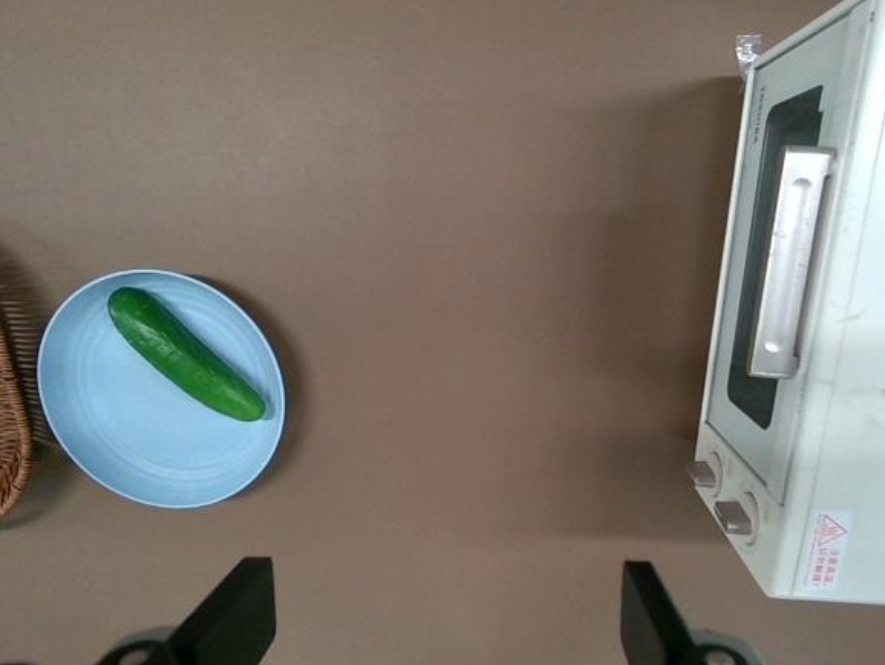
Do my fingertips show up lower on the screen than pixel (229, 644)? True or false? False.
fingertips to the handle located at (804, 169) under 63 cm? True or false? True.
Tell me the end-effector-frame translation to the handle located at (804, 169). Right 18.3 cm / up 13.6 cm / forward 19.7 cm.
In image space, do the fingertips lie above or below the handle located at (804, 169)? Below.
